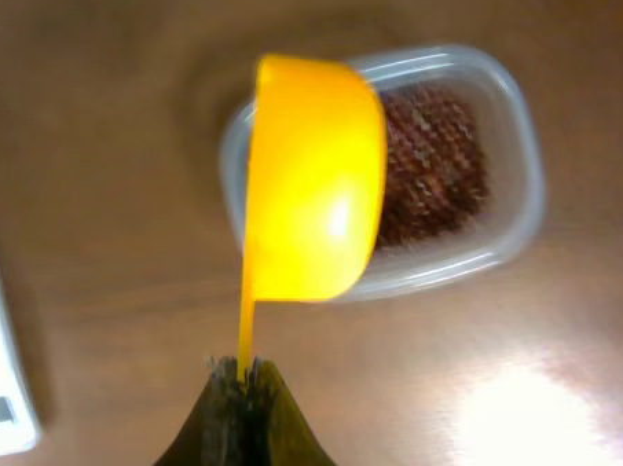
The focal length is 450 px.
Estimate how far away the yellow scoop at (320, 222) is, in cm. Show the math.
True size: about 3.0 cm
Edges: (246, 217), (377, 226)
Apparent size = sqrt((377 - 246)^2 + (226 - 217)^2) = 131 px
Distance from the camera = focal length * true size / apparent size = 450 * 3.0 / 131 = 10.3 cm
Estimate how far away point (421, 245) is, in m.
0.268
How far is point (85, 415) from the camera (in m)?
0.339
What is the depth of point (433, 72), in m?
0.242
